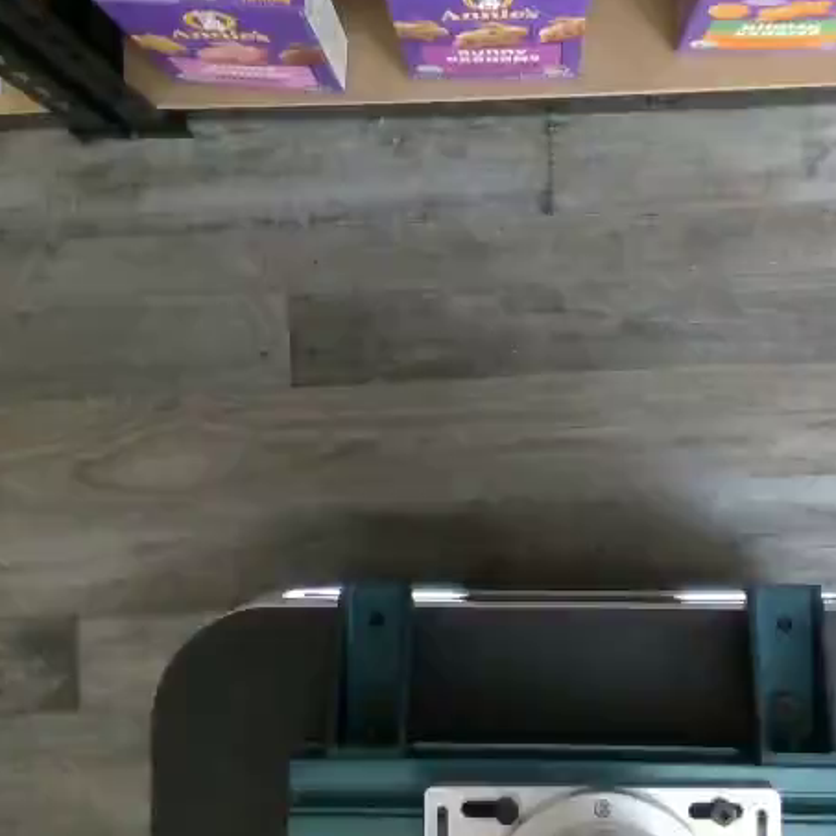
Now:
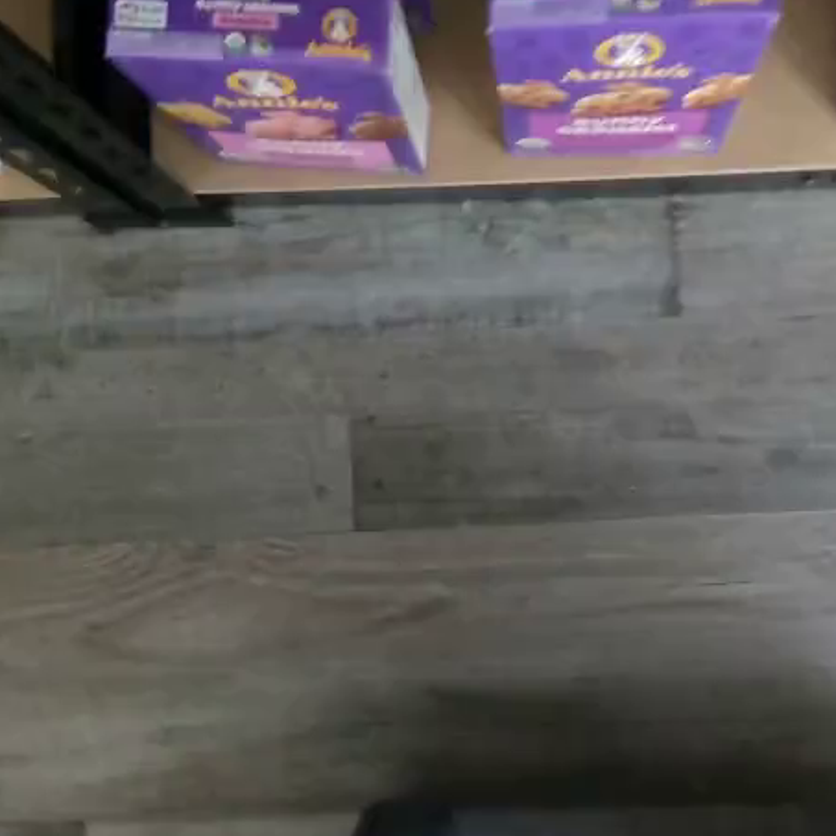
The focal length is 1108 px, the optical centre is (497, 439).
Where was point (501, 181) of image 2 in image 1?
[405, 101]
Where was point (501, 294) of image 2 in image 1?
[410, 195]
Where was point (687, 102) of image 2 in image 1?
[542, 38]
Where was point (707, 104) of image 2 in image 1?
[558, 39]
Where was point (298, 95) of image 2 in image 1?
[237, 29]
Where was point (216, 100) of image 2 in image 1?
[175, 33]
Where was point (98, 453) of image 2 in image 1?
[83, 323]
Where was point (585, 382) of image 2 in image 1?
[478, 268]
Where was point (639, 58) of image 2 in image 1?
[496, 3]
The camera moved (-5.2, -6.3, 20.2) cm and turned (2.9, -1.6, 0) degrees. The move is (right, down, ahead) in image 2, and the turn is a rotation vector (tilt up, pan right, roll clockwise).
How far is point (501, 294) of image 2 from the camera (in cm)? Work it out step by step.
Match in image 1: (410, 195)
Lens distortion: small
Without the rotation = (410, 195) rotated by (-2.9, 1.6, 0) degrees = (442, 254)
Disparity in x = 442 - 501 = -59 px
Pixels from centre = 442 - 497 = -55 px
Depth = (focal length · move right - pixels from centre · move ahead) / disparity = (1108 · (-5.2) - (-55) · 20.2) / (-59) = (-5761.6 - (-1111)) / (-59) = -4650.6 / (-59) = 78.8 cm
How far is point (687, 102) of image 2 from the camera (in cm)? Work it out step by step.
Match in image 1: (542, 38)
Lens distortion: small
Without the rotation = (542, 38) rotated by (-2.9, 1.6, 0) degrees = (572, 100)
Disparity in x = 572 - 687 = -115 px
Pixels from centre = 572 - 497 = 75 px
Depth = (focal length · move right - pixels from centre · move ahead) / disparity = (1108 · (-5.2) - 75 · 20.2) / (-115) = (-5761.6 - 1515) / (-115) = -7276.6 / (-115) = 63.3 cm
